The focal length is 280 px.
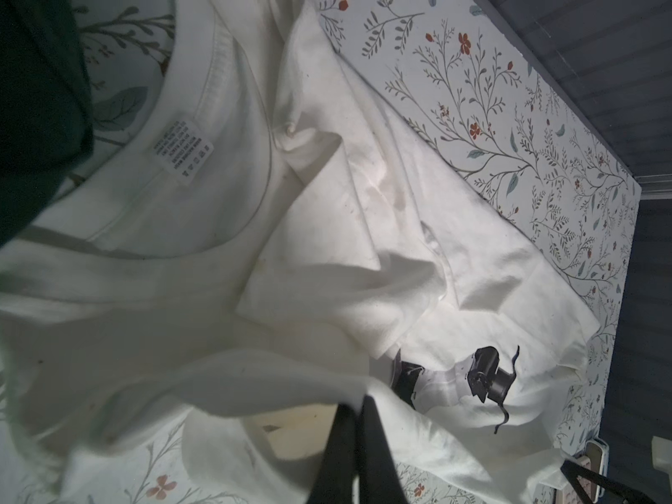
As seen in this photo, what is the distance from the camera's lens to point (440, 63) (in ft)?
0.838

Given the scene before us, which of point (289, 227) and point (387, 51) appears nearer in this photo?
point (289, 227)

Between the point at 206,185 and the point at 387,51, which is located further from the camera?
the point at 387,51

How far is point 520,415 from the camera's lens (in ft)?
1.230

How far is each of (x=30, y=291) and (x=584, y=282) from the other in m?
0.651

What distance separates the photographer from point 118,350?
0.531 feet

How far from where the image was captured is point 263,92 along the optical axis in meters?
0.186

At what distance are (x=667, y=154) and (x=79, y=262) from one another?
0.832 metres

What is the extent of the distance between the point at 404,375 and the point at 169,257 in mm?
219

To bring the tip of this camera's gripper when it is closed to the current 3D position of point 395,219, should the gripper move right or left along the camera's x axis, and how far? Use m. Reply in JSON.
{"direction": "right", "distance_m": 0.046}

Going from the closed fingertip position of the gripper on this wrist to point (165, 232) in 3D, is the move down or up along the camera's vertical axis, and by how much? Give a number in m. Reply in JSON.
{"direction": "up", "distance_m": 0.062}

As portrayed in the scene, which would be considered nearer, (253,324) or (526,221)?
(253,324)

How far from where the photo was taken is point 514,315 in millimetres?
348

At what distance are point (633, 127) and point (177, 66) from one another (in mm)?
658

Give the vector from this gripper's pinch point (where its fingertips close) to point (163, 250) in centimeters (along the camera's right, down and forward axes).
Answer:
(-10.3, -5.2, 7.4)

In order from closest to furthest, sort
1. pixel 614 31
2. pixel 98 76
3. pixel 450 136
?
1. pixel 98 76
2. pixel 450 136
3. pixel 614 31

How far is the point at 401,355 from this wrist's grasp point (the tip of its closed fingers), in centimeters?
18.4

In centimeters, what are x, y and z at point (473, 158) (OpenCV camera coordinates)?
(14.7, -9.3, 29.1)

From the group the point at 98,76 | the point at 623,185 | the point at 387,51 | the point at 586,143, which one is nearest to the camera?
the point at 98,76

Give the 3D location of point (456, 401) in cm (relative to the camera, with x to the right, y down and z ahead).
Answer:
(13.2, 15.1, 29.8)

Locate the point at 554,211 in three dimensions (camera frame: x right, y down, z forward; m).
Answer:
(0.314, -0.054, 0.384)

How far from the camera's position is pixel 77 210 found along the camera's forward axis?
0.489 feet

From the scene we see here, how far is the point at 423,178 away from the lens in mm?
249

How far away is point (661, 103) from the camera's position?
1.238ft

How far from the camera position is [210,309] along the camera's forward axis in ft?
0.598

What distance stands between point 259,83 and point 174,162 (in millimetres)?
70
